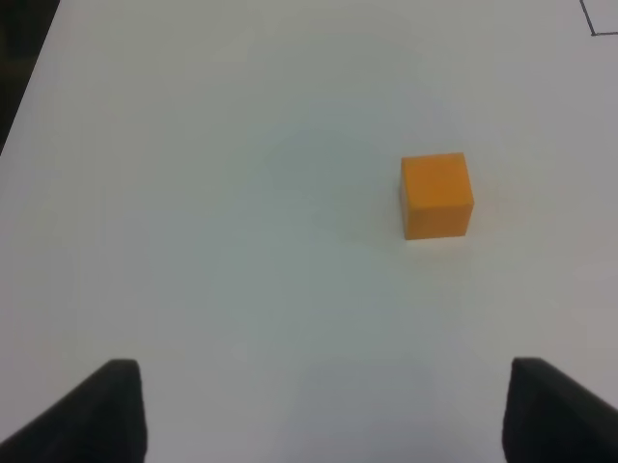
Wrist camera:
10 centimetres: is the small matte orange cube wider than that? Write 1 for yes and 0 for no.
0
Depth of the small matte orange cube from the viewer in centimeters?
36.2 centimetres or so.
